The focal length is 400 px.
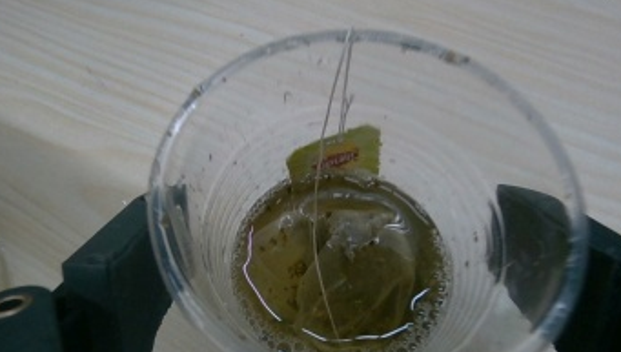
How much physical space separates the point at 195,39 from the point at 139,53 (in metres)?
0.03

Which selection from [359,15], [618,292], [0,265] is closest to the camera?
[618,292]

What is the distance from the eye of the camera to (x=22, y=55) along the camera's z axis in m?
0.21

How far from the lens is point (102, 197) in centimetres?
16.5

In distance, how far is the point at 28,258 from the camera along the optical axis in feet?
0.49

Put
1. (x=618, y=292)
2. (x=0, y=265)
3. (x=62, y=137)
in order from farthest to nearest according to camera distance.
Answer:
(x=62, y=137), (x=0, y=265), (x=618, y=292)

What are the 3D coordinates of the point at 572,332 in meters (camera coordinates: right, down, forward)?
(0.047, 0.028, 0.071)

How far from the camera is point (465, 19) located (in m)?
0.23

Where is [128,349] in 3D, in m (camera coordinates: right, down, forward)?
(-0.031, 0.029, 0.065)

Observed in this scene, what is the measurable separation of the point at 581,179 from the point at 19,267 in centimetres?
23.7

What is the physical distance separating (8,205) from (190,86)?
95 mm

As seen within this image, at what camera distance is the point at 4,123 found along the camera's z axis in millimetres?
184

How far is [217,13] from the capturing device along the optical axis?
231 millimetres

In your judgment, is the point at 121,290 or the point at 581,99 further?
the point at 581,99

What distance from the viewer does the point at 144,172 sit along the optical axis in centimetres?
17.2

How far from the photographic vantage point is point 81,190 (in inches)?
6.54

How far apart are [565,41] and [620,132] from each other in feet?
0.22

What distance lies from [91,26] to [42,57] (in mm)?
32

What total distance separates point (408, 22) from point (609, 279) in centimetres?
19.9

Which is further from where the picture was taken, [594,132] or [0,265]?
[594,132]

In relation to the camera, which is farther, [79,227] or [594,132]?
[594,132]

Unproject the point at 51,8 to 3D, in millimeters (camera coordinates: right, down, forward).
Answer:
(-152, -99, 229)

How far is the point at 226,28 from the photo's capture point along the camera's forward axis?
0.22 m
